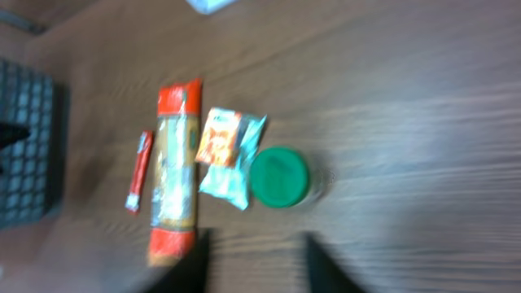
To grasp the jar, the jaws have to slide right.
Along the camera's viewing axis, the jar is 270 mm out.
